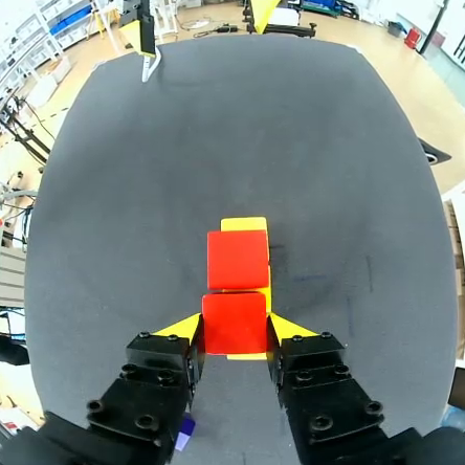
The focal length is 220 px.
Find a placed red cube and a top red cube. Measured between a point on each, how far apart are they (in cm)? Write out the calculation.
Placed red cube: pixel (235, 316), depth ≈ 11.6 cm
Top red cube: pixel (238, 253), depth ≈ 11.2 cm
Offset across the image ≈ 3.5 cm
Depth offset = 11.6 - 11.2 = 0.4 cm
Straight-line distance = √(offset across the image² + depth offset²) = √(3.5² + 0.4²) = 3.5 cm
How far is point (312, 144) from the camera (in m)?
0.267
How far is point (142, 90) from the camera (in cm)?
30.4
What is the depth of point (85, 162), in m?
0.267
